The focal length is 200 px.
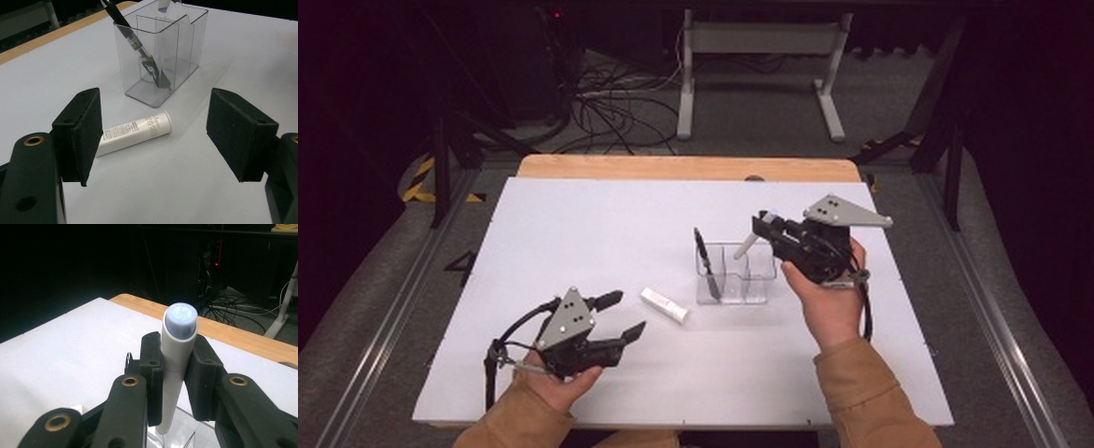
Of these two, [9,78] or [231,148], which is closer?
[231,148]

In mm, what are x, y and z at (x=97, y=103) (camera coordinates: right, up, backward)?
(-25, 4, -96)

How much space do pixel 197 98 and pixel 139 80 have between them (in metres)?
0.086

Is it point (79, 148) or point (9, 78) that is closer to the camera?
point (79, 148)

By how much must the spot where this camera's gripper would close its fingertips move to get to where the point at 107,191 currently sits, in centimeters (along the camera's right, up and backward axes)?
(-4.0, -7.9, -8.2)

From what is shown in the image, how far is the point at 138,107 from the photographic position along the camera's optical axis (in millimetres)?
272

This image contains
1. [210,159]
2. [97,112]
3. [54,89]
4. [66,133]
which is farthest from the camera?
[54,89]

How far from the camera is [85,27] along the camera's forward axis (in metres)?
0.476

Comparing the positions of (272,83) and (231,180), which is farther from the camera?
(272,83)

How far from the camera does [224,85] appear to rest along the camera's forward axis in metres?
0.297

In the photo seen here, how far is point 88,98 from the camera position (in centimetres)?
9.3

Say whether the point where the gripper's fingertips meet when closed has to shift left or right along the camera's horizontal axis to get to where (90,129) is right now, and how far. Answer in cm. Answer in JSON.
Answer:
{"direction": "left", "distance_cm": 2.5}

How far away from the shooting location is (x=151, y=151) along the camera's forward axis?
220 millimetres

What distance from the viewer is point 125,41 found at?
225 mm

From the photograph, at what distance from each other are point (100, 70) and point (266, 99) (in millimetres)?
253

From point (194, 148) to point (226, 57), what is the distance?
204mm

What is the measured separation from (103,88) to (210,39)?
23.9cm

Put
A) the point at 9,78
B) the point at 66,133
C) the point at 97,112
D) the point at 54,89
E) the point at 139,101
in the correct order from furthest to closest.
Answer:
the point at 9,78, the point at 54,89, the point at 139,101, the point at 97,112, the point at 66,133

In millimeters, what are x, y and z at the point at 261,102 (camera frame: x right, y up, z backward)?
(146, 13, -269)

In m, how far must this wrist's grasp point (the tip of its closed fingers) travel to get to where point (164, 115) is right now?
0.117

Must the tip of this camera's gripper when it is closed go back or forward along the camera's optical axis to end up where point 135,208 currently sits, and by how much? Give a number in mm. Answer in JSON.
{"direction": "forward", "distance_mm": 70}

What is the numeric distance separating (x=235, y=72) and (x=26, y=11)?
70.39 inches

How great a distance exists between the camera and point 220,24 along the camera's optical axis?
452 millimetres

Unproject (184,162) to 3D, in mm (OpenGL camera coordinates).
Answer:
(36, -51, -209)

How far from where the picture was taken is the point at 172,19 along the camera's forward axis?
0.308 m

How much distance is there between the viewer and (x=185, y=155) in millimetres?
216

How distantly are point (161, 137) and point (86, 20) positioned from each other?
467 mm
